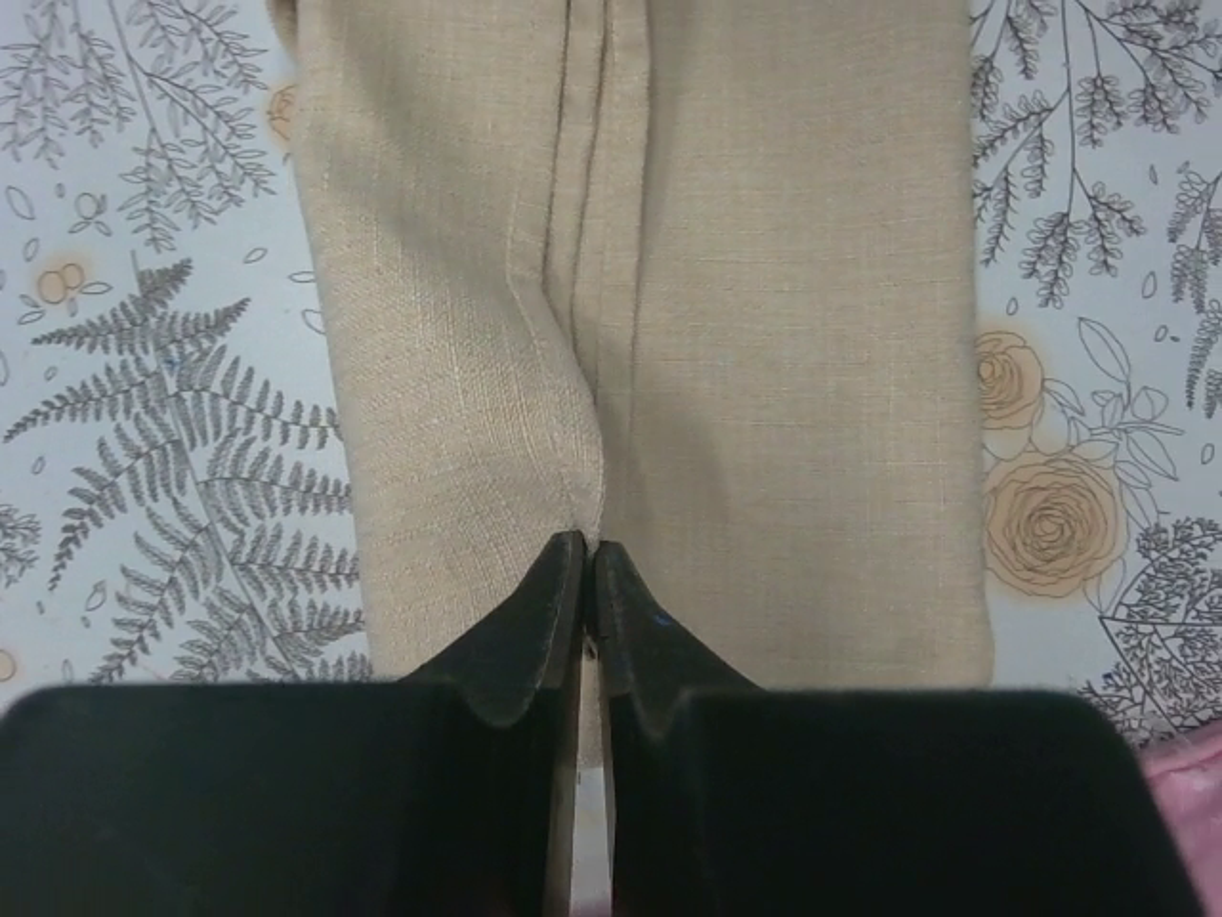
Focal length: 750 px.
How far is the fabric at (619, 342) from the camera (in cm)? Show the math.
Physical span ≈ 15.8 cm
Edges: (331, 342), (970, 342)
Apparent span = 970 - 331 = 639 px
Distance = focal length · physical span / apparent span = 750 · 15.8 / 639 = 18.5 cm
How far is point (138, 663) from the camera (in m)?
0.205
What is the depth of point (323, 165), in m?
0.179
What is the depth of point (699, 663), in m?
0.085
